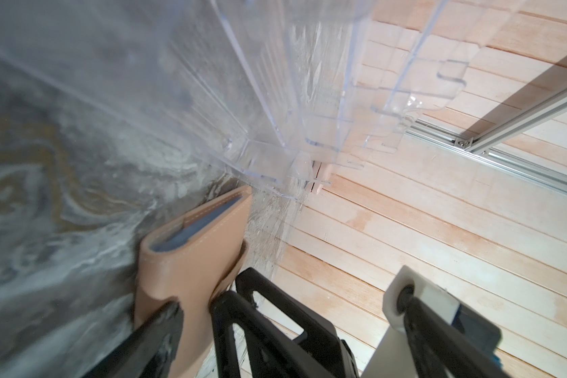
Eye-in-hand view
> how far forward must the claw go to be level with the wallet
13mm
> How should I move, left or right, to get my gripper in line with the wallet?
left
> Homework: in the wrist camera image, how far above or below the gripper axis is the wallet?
up by 17mm
